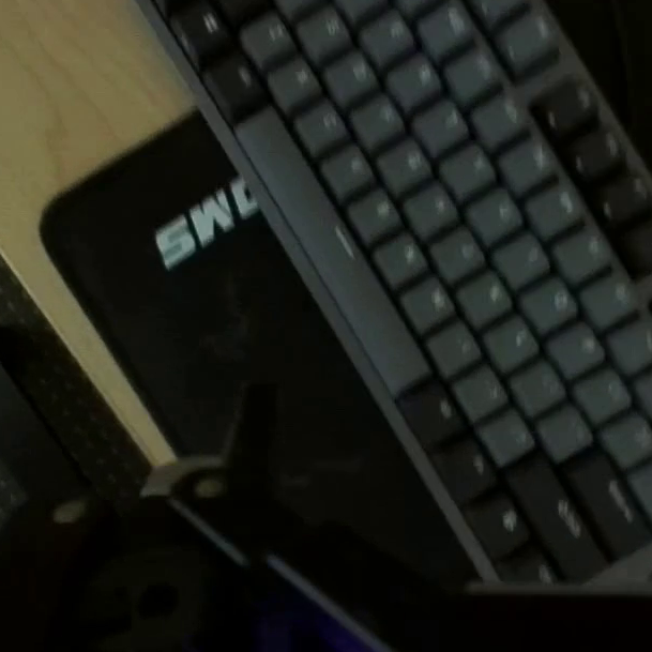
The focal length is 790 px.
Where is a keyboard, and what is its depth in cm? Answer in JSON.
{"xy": [412, 120], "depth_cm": 29.2}
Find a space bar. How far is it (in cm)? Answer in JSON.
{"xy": [289, 179], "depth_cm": 29.4}
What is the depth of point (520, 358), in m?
0.289
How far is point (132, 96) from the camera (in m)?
0.321
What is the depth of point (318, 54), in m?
0.291
